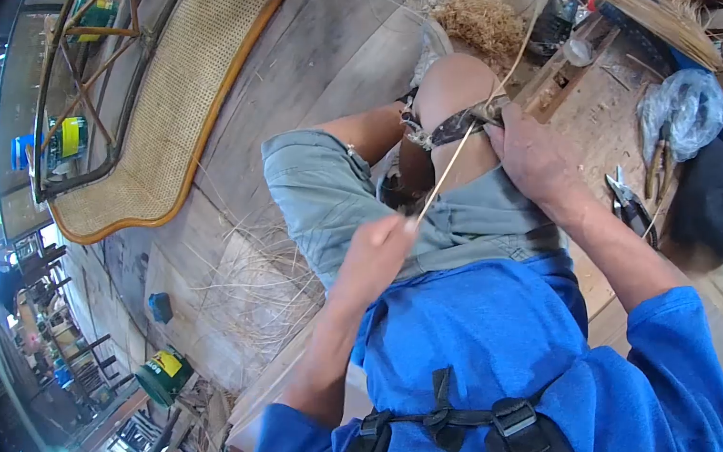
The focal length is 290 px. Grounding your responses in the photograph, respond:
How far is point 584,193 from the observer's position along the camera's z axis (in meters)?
0.238

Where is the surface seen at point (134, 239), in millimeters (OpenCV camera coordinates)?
(-1228, 75, 1217)

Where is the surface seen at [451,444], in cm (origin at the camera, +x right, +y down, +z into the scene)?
(6.1, 16.5, 16.7)

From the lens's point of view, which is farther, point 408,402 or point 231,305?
point 231,305

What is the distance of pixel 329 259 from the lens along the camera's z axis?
0.419m

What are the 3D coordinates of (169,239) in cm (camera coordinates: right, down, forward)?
(-84.0, 5.9, 107.3)

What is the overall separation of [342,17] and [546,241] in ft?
2.417

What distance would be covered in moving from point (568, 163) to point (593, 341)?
1.399 ft

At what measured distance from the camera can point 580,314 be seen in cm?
29.1

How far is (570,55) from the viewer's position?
334mm

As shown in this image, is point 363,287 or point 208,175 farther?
point 208,175

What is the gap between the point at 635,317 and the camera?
187mm

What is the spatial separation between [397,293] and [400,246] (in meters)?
0.063

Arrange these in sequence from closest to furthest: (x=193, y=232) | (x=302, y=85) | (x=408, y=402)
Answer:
(x=408, y=402), (x=302, y=85), (x=193, y=232)

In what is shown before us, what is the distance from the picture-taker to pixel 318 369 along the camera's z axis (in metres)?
0.315

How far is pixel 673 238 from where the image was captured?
34.0 cm

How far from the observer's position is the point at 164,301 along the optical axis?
1.140 m

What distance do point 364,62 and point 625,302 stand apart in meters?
0.758

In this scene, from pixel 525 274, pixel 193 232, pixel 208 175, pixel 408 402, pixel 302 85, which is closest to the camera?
pixel 408 402

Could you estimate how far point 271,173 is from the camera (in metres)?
0.434

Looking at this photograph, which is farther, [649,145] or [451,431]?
[649,145]

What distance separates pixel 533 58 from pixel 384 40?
38.6 cm

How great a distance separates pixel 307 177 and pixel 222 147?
0.618m
